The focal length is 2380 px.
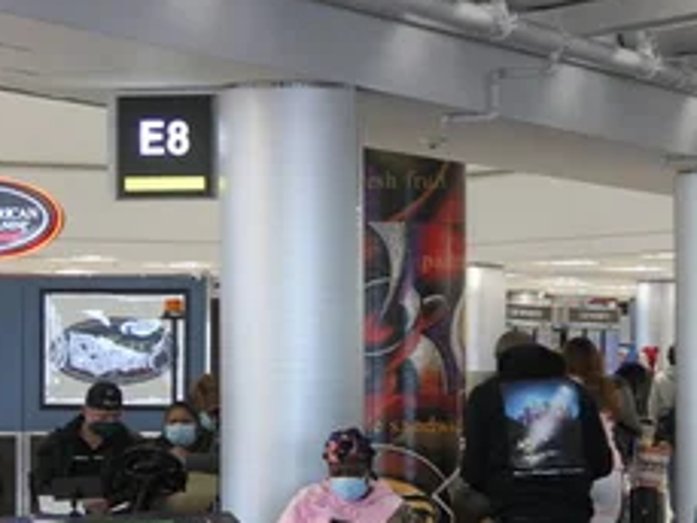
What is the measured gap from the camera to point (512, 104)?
13031 millimetres

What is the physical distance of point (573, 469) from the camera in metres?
8.71

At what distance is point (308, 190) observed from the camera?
11227mm

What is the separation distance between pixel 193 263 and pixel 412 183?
44.9 feet

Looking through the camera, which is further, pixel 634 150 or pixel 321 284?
pixel 634 150

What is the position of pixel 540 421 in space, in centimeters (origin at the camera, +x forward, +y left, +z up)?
(874, -71, -59)

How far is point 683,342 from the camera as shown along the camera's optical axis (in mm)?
16122

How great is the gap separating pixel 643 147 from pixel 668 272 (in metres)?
27.3

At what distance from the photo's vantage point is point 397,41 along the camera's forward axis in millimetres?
11871

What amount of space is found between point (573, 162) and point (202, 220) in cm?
1337

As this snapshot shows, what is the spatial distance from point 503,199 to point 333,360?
61.8 ft

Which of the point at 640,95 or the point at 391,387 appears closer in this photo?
the point at 640,95

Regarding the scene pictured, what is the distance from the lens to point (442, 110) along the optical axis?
12.7 m

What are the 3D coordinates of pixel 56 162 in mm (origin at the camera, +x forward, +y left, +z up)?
(26097, 3147, 1063)

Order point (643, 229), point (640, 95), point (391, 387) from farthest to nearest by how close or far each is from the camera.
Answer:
point (643, 229), point (391, 387), point (640, 95)

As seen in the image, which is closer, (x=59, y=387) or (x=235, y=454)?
(x=235, y=454)

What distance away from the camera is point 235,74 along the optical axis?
36.3 ft

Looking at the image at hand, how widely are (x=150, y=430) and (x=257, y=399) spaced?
5504mm

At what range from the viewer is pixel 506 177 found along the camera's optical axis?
2975 cm

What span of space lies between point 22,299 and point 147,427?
1.81 metres

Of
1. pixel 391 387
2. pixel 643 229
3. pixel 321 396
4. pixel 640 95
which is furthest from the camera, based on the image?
pixel 643 229

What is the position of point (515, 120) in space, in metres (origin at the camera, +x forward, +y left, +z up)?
(13.08, -0.92, 0.78)

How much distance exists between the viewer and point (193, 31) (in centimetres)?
1038
